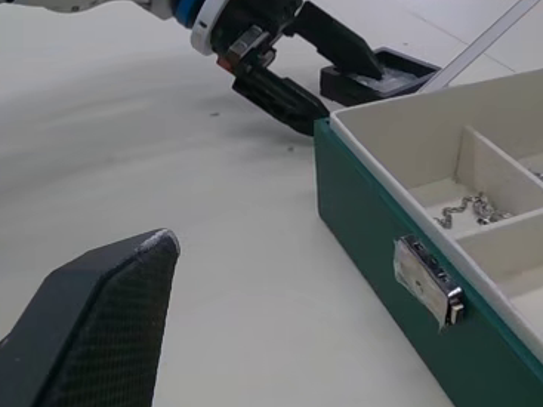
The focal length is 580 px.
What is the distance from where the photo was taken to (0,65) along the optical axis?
517 millimetres

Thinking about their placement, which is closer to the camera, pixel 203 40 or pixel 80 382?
pixel 80 382

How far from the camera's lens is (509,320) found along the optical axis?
168 mm

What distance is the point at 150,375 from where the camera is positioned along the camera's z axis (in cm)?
9.0

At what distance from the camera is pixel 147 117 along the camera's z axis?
416 mm

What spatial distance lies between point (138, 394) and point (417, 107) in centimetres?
23.6

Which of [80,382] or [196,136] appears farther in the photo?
[196,136]

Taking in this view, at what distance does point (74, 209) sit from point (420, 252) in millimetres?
208

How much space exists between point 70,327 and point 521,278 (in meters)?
0.228

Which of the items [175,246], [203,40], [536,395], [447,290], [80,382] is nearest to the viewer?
[80,382]

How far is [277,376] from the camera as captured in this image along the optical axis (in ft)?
0.745

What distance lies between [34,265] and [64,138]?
12.9 cm

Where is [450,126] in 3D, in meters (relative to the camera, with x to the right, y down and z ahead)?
(0.094, -0.040, 0.299)

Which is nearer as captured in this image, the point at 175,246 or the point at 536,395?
the point at 175,246

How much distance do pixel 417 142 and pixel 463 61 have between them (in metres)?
0.047

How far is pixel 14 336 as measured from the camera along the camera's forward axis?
67mm

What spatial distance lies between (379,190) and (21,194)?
219 mm

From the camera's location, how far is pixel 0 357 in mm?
64

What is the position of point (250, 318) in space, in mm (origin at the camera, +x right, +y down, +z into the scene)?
(-9, 50, 253)

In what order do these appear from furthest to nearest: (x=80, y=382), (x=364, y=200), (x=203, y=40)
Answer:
(x=203, y=40) → (x=364, y=200) → (x=80, y=382)

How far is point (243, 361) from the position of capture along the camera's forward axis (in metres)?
0.234

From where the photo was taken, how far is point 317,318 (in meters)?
0.251

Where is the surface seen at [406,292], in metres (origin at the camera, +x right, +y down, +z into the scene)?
(0.054, 0.036, 0.229)
